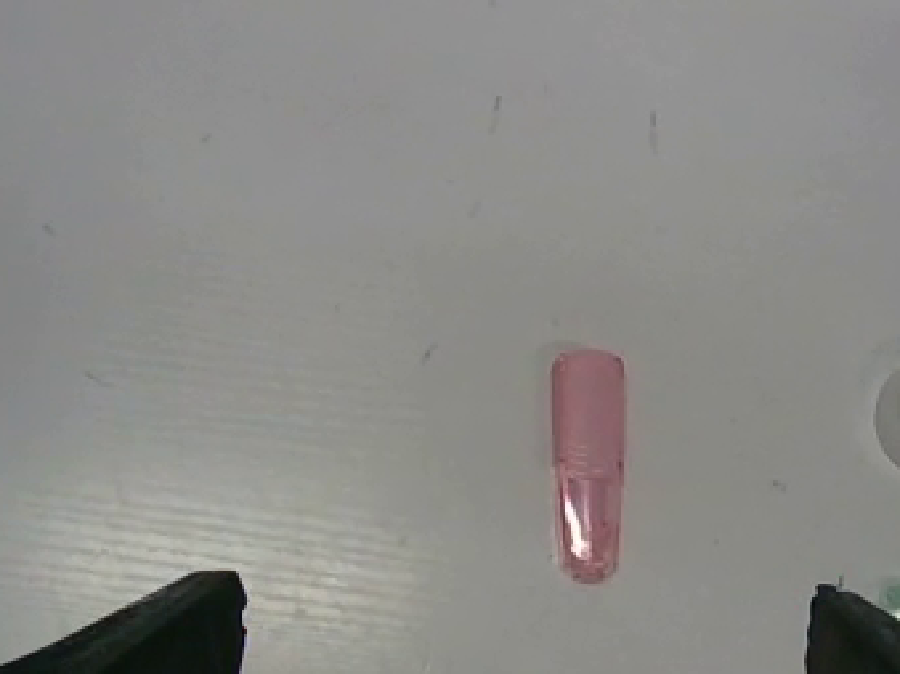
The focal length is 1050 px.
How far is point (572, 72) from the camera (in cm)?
41.6
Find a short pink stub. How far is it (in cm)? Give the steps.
Location: (588, 378)
Endpoints: (589, 351), (589, 582)
Size in the image = 582 - 351 = 231 px
Real size ≈ 8.5 cm
Depth = focal length * real size / size in the image = 1050 * 8.5 / 231 = 38.6 cm
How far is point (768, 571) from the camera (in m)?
0.40
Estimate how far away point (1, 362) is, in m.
0.35
